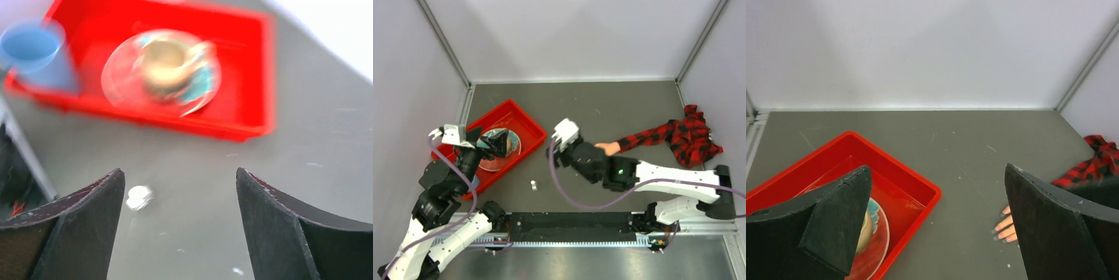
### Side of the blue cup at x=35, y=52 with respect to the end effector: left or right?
Left

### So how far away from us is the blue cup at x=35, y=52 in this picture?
36.5 centimeters

